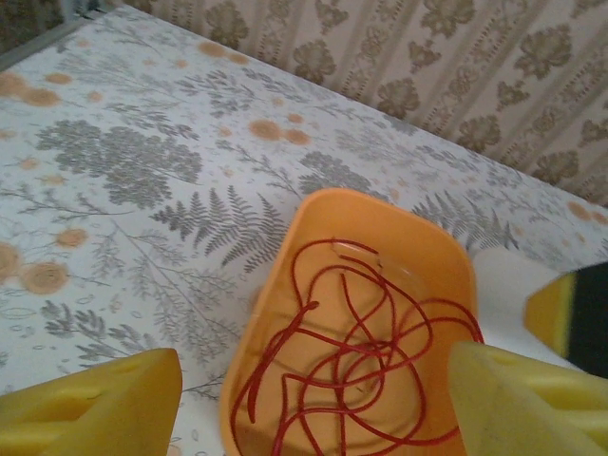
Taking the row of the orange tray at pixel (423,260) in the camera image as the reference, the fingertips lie below it.
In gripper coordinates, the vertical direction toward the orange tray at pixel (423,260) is down.
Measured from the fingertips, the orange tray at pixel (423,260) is 28.7 cm away.
